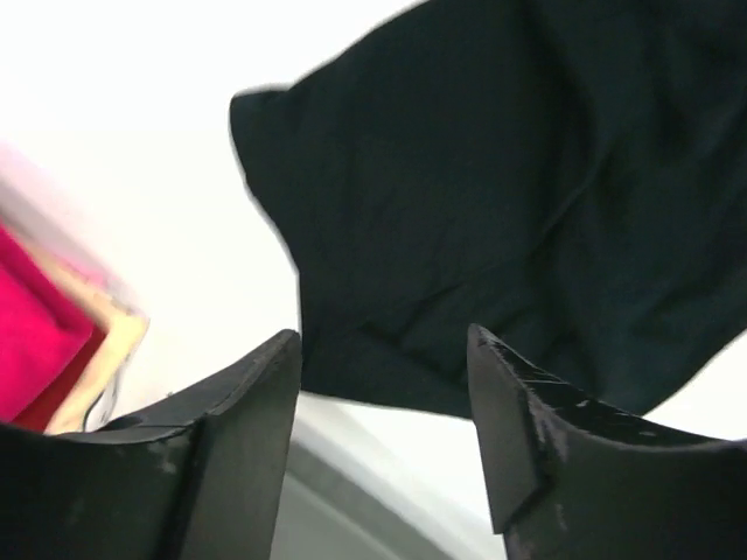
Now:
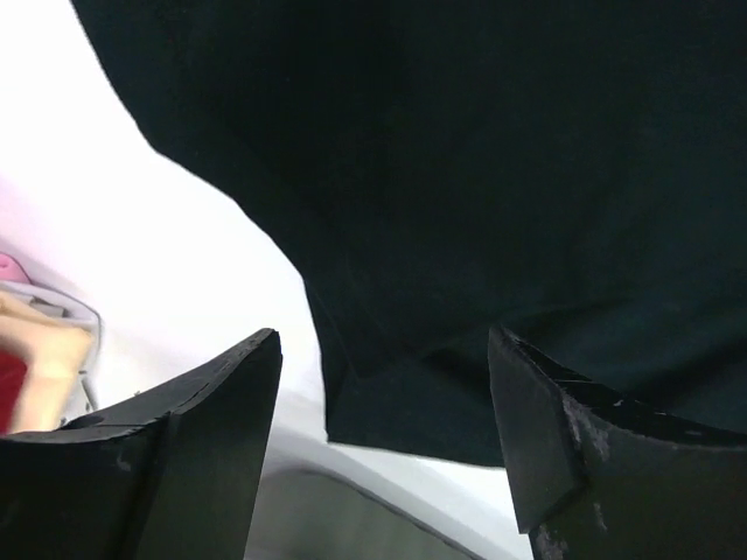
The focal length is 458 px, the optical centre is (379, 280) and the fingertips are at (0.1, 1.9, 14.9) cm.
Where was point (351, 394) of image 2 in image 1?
[319, 354]
